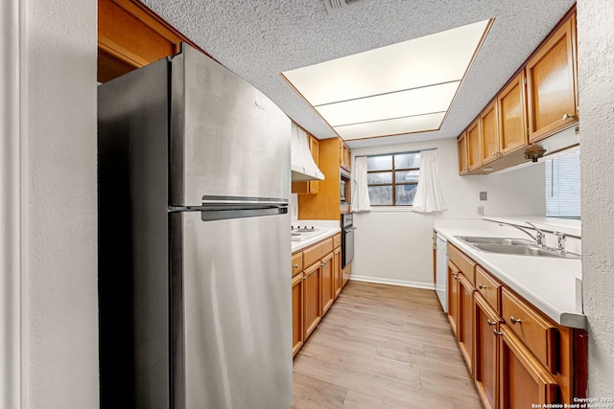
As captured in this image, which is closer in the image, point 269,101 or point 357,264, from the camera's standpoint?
point 269,101

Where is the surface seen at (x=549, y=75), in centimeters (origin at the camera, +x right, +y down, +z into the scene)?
(136, -73, 136)

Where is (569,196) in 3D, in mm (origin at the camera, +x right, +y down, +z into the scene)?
(2902, -85, 2680)

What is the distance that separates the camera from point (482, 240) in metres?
2.23

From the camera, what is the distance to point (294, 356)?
1862mm

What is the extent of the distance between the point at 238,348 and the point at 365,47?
167cm

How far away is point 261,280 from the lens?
1.04 m

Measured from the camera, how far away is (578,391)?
0.67m

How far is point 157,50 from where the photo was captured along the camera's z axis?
3.90 ft

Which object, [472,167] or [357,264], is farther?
[357,264]

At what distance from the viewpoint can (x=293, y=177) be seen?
2719 millimetres

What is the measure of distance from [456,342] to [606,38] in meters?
2.23

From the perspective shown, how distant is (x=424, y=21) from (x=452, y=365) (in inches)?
87.7

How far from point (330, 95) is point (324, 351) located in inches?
84.3

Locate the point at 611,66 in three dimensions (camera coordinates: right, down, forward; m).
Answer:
(0.72, -0.33, 0.57)

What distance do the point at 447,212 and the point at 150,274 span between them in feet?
11.8

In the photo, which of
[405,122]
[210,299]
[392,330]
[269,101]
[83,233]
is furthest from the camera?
[405,122]

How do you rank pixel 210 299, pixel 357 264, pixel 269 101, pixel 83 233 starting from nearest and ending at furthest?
pixel 83 233
pixel 210 299
pixel 269 101
pixel 357 264

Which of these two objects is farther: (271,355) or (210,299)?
(271,355)

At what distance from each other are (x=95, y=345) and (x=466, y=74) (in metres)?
2.36

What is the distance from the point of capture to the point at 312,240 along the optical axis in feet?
6.84

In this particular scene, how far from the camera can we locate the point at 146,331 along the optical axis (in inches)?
30.2

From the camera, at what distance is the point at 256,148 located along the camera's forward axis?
101cm
